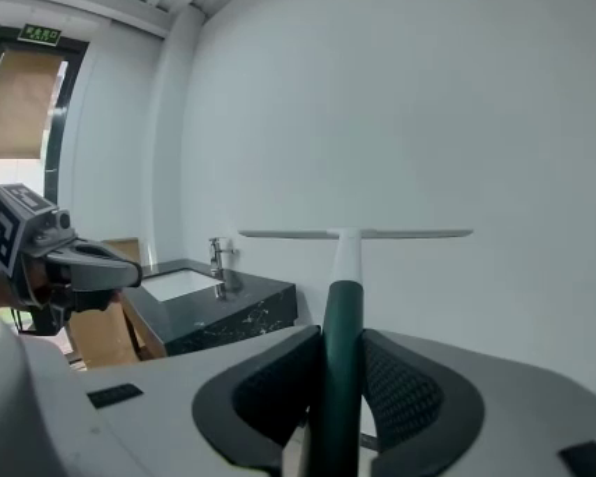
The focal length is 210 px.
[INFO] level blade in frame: Yes.
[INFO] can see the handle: Yes.
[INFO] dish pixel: Dish not found.
